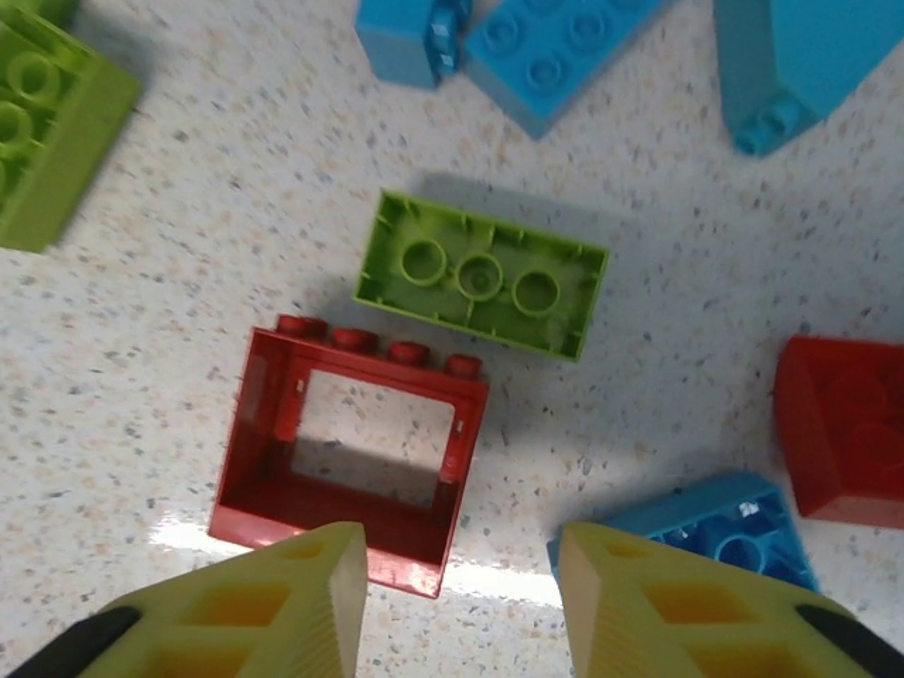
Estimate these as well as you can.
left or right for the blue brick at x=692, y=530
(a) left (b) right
(b)
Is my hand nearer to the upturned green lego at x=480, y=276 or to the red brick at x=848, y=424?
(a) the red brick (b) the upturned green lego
(b)
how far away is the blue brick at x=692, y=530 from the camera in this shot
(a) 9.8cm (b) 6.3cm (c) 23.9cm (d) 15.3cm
(d)
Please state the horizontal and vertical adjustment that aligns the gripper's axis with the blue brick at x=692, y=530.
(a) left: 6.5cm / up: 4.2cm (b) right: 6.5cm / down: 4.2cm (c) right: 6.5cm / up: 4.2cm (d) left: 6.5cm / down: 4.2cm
(b)
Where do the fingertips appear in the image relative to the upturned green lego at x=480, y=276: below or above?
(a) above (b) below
(b)
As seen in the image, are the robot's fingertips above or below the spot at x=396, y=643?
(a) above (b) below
(a)
